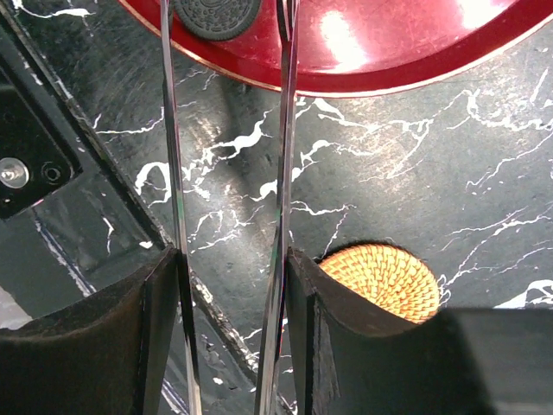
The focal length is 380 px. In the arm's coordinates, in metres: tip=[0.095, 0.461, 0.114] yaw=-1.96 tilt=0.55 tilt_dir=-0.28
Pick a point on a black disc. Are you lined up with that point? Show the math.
Black disc: at (215, 19)
Going straight down, the gripper lands at: (245, 192)
Offset right in the image ≈ -0.013 m
Offset up in the image ≈ 0.096 m
Image right, in the arm's axes = (cos(yaw), sin(yaw)) = (cos(-1.96), sin(-1.96)) = (-0.379, -0.925)
Image up, in the arm's axes = (-sin(yaw), cos(yaw)) = (0.925, -0.379)
Move = offset right · image right + offset up · image up = -0.013 · (-0.379, -0.925) + 0.096 · (0.925, -0.379) = (0.094, -0.024) m
New position = tip + move = (0.095, 0.461) + (0.094, -0.024) = (0.189, 0.437) m
Length of the move = √(0.094² + (-0.024)²) = 0.097 m
Lined up (within 0.02 m)? 0.097 ≥ 0.02, so no
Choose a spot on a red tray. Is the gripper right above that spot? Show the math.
Red tray: at (380, 47)
Going straight down, the gripper lands at: (245, 192)
Offset right in the image ≈ 0.074 m
Offset up in the image ≈ 0.084 m
Image right, in the arm's axes = (cos(yaw), sin(yaw)) = (cos(-1.96), sin(-1.96)) = (-0.379, -0.925)
Image up, in the arm's axes = (-sin(yaw), cos(yaw)) = (0.925, -0.379)
Move = offset right · image right + offset up · image up = 0.074 · (-0.379, -0.925) + 0.084 · (0.925, -0.379) = (0.050, -0.100) m
New position = tip + move = (0.095, 0.461) + (0.050, -0.100) = (0.145, 0.361) m
Length of the move = √(0.050² + (-0.100)²) = 0.112 m
Lined up (within 0.02 m)? 0.112 ≥ 0.02, so no
